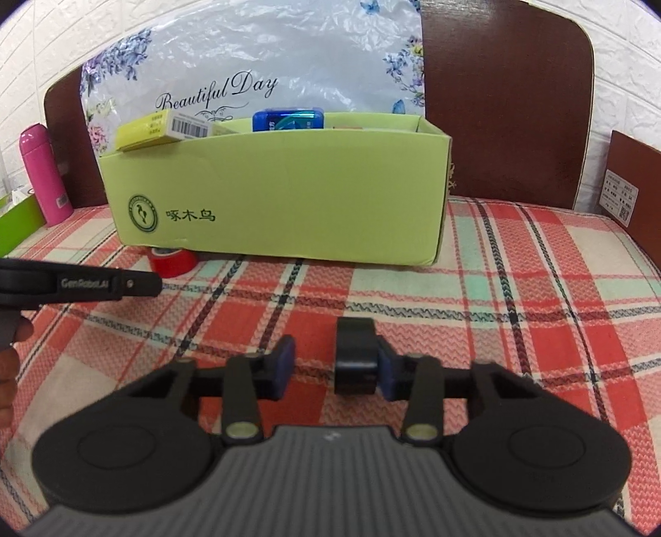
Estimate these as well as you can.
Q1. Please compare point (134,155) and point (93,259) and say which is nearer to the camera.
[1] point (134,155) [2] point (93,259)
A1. [1] point (134,155)

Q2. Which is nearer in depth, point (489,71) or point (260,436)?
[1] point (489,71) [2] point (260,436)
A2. [2] point (260,436)

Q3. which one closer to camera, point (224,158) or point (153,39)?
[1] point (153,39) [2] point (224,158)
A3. [2] point (224,158)

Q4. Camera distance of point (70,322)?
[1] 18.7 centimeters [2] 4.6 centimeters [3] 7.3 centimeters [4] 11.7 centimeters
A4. [1] 18.7 centimeters

